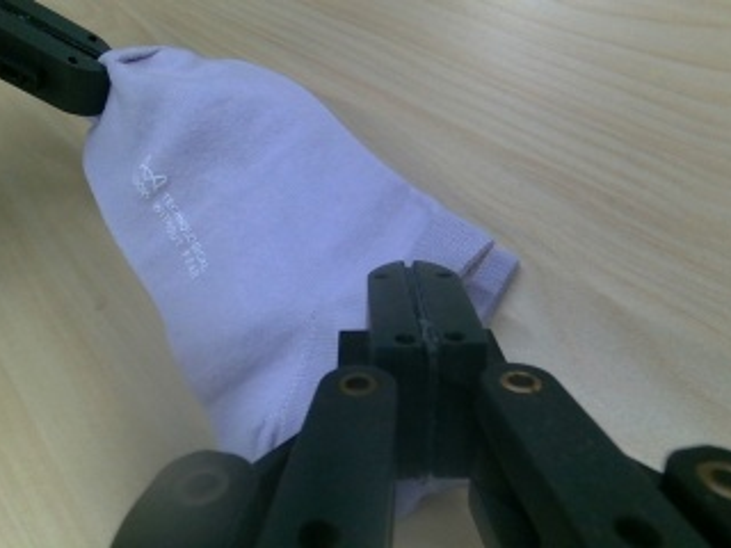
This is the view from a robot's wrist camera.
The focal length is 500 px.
What's the z-distance of the spot at (55, 291) from the camera? Reply in plain English. Answer: About 0.201 metres.
What's the camera's distance to the spot at (494, 55)? Reply in plain English. Answer: About 0.201 metres.
Camera-wise, the spot at (51, 304) or the spot at (126, 425), which is closer? Reply in plain English. Answer: The closer one is the spot at (126, 425).
Relative to the camera, is the spot at (416, 295) nearer than the spot at (638, 58)? True or false? Answer: True.
Length of the straight line joining the spot at (55, 291) and the spot at (416, 295)? Reply in plain English. Answer: Looks like 0.172 metres.
is the spot at (647, 129) closer than 0.11 metres to the camera
True or false? Answer: False.
I'm wondering how far the spot at (638, 58) is from the spot at (494, 55). Reply in plain English. Answer: Around 0.053 metres, point to point.
